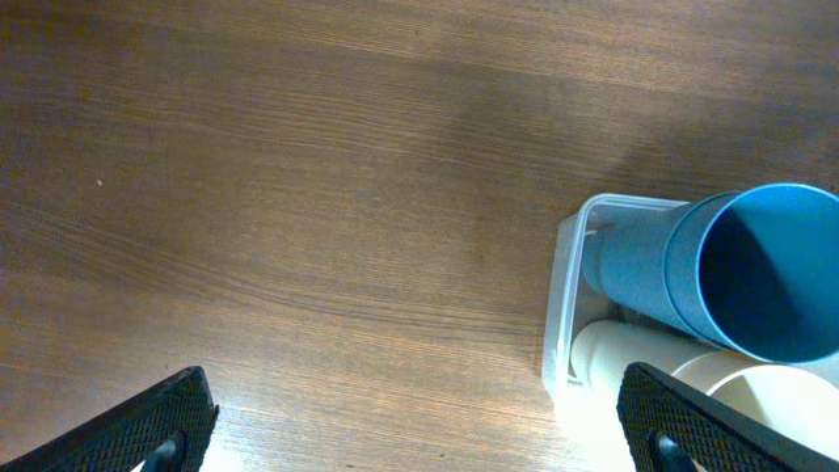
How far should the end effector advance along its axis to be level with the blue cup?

About 189 millimetres.

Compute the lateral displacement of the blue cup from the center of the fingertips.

It comes to 213 millimetres to the right.

